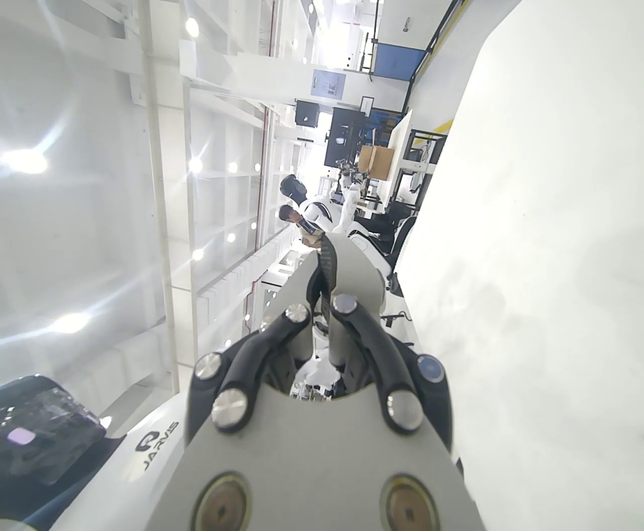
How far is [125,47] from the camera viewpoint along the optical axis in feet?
8.904

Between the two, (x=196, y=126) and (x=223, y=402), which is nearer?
(x=223, y=402)

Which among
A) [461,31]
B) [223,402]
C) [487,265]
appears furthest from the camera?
[461,31]

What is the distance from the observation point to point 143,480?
1.054 ft

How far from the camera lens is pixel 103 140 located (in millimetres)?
2751

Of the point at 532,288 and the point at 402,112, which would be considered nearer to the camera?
the point at 532,288

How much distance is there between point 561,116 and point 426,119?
3.385 meters

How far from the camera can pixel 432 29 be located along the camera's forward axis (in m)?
3.032

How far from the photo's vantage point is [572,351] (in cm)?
17.5

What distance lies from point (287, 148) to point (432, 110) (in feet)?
10.810

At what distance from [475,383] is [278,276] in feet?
18.386

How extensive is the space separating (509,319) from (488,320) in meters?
0.033

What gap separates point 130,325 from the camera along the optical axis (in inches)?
138.91

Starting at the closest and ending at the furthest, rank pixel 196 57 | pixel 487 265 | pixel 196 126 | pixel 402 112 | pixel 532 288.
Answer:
pixel 532 288, pixel 487 265, pixel 196 57, pixel 196 126, pixel 402 112

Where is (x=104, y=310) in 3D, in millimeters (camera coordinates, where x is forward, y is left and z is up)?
(3168, 3169, -803)

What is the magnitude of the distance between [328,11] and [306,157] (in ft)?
8.853

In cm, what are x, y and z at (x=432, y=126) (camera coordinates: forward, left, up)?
(269.9, -126.0, 151.0)

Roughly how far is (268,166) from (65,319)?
411.8cm

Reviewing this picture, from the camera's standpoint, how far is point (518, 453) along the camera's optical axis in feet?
0.643

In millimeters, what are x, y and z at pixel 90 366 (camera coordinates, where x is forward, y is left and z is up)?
(3123, 3336, -1597)

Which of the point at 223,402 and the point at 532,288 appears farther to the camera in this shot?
the point at 532,288

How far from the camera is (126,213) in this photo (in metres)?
3.140

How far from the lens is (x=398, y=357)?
67 millimetres
